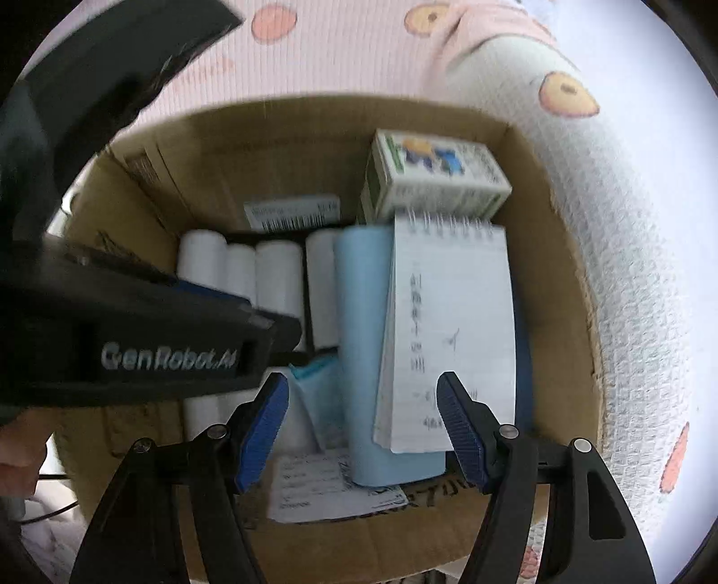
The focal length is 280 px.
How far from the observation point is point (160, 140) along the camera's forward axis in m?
0.135

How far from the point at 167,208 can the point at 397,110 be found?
0.210 m

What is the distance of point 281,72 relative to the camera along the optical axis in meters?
0.282

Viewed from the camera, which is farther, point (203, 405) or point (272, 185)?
point (272, 185)

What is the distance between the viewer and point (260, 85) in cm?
28.7

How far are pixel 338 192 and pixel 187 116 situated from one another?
14.5 cm

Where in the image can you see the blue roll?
[364,342]

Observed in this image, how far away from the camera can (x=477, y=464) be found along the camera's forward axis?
0.210 feet

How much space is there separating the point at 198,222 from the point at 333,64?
0.291m

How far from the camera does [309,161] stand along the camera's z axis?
195 mm

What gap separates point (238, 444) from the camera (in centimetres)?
6.5

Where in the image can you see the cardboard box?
[566, 288]

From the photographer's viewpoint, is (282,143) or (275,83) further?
(275,83)

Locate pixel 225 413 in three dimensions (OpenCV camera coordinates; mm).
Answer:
(-100, 81, 174)

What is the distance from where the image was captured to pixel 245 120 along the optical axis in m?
0.146

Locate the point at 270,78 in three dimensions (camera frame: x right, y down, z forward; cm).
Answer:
(-13.0, -32.0, 28.4)

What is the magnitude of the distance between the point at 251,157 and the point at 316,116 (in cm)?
6.0

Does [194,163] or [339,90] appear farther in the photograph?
[339,90]

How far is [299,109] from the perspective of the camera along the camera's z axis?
148 mm

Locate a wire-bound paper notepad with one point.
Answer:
[449, 333]
